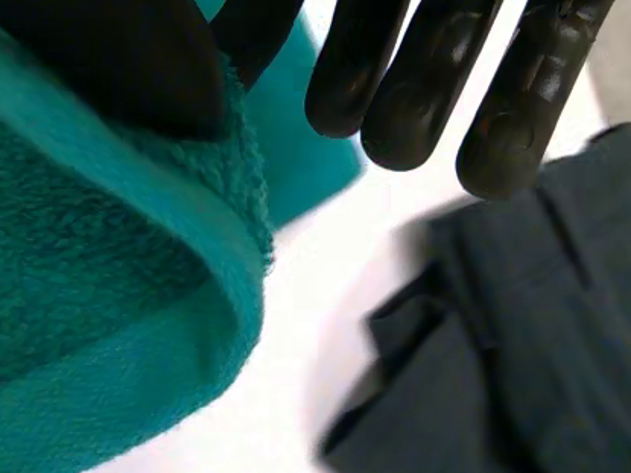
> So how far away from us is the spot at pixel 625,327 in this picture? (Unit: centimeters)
26.0
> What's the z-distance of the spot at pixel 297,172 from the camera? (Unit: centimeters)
23.0
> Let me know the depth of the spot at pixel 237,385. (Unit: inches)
7.9
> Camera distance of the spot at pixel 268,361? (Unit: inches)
8.3
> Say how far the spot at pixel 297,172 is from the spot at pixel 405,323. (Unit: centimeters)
7.6
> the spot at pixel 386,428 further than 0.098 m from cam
yes
